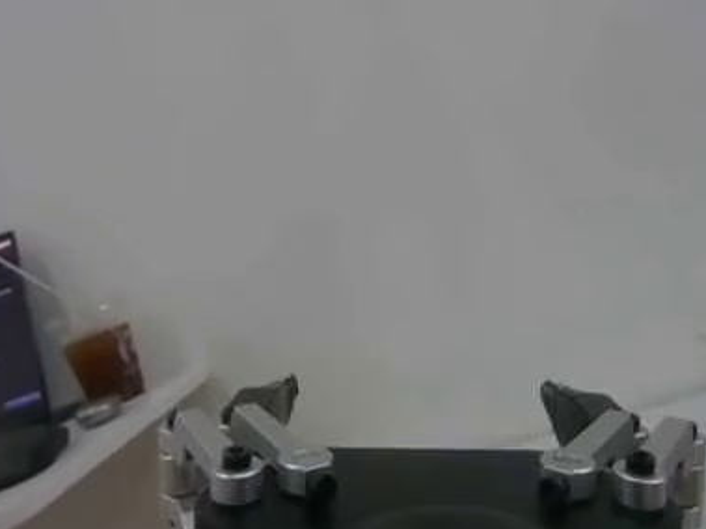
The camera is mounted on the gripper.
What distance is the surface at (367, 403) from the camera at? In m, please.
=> Looks like 0.796 m.
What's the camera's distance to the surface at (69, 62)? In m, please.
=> Around 0.794 m.
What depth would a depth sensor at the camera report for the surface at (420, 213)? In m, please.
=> Close to 0.732 m.
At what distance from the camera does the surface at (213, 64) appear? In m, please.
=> Looks like 0.752 m.
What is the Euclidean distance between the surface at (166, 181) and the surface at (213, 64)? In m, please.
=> About 0.160 m apart.
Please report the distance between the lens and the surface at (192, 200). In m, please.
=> Approximately 0.795 m.
